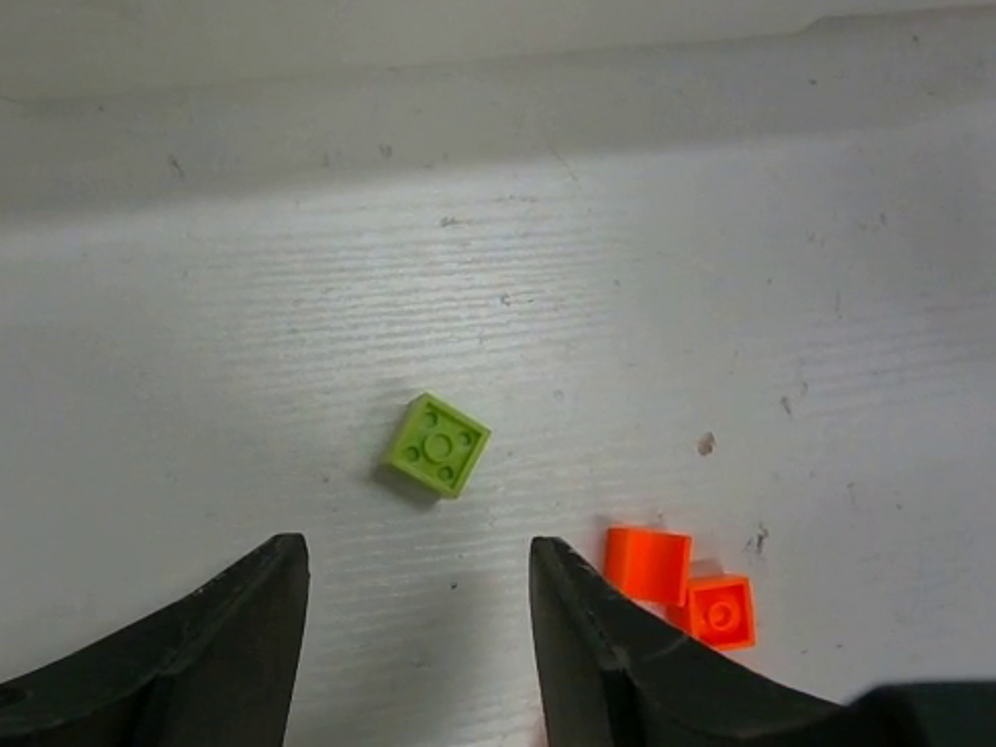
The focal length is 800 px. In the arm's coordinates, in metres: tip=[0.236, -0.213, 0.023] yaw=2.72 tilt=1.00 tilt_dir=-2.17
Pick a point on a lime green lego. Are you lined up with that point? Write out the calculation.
Lime green lego: at (435, 445)
Where the gripper would land if it went straight down: (408, 551)
Gap right in the picture: about 0.004 m
Gap up in the picture: about 0.021 m
Picture right, in the arm's axes = (cos(yaw), sin(yaw)) = (cos(2.72), sin(2.72)) = (-0.912, 0.409)
Picture up, in the arm's axes = (-sin(yaw), cos(yaw)) = (-0.409, -0.912)
Move = gap right * picture right + gap up * picture up = 0.004 * (-0.912, 0.409) + 0.021 * (-0.409, -0.912) = (-0.012, -0.018) m
Target = tip + move = (0.236, -0.213) + (-0.012, -0.018) = (0.224, -0.231) m
Length of the move = sqrt((-0.012)^2 + (-0.018)^2) = 0.022 m
Lined up (within 0.02 m)? 0.022 >= 0.02, so no
